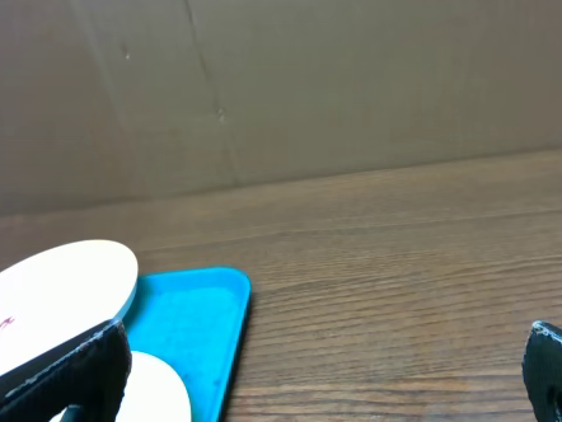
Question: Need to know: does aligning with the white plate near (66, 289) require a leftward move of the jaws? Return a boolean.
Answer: true

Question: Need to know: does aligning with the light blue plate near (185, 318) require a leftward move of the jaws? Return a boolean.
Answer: true

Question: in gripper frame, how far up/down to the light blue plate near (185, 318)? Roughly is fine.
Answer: 0.20 metres down

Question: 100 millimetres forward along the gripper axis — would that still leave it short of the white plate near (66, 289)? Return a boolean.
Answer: true

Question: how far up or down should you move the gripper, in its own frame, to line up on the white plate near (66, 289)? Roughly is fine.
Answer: 0.20 metres down

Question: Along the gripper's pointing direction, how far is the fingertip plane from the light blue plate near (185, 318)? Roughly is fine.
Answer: 0.23 metres

